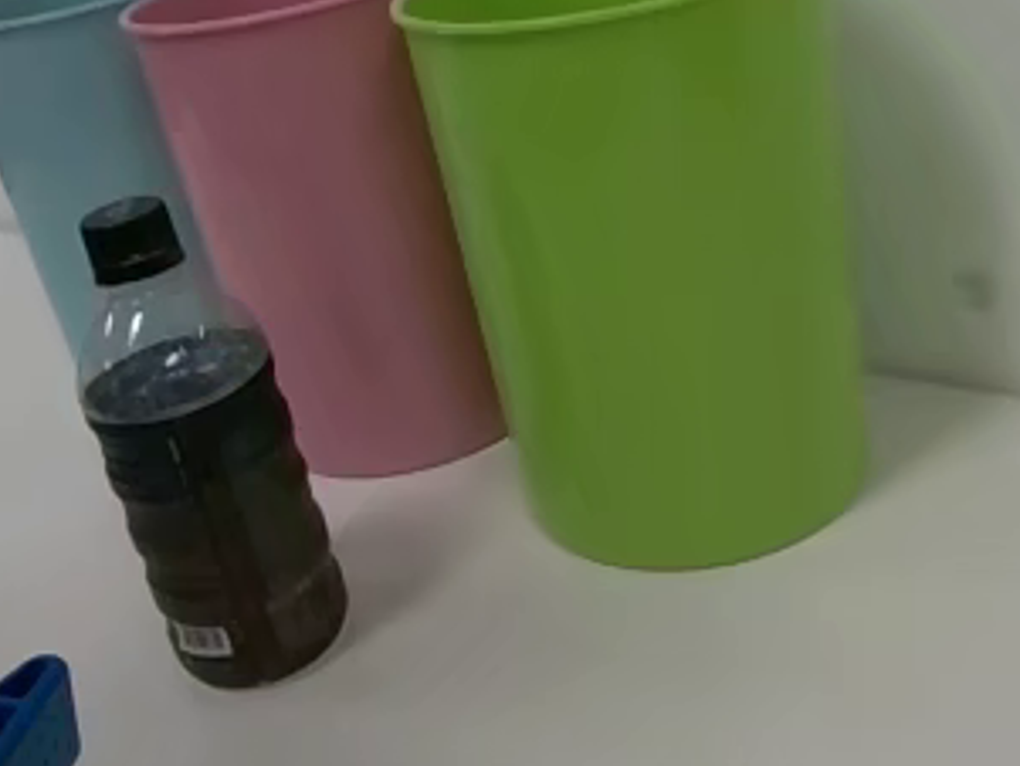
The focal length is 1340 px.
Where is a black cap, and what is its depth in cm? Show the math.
Position in the image: (130, 238)
Opposite edges: (90, 252), (170, 226)
Span in the image = √((170 − 90)² + (252 − 226)²) = 84 px
Actual span ≈ 2.8 cm
Depth = focal length × actual span / span in the image = 1340 × 2.8 / 84 = 44.7 cm
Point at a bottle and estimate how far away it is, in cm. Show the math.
Position in the image: (198, 435)
Opposite edges: (116, 201), (275, 677)
Span in the image = √((275 − 116)² + (677 − 201)²) = 502 px
Actual span ≈ 18.5 cm
Depth = focal length × actual span / span in the image = 1340 × 18.5 / 502 = 49.4 cm
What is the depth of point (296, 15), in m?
0.525
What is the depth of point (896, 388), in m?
0.615
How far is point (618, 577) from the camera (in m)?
0.523
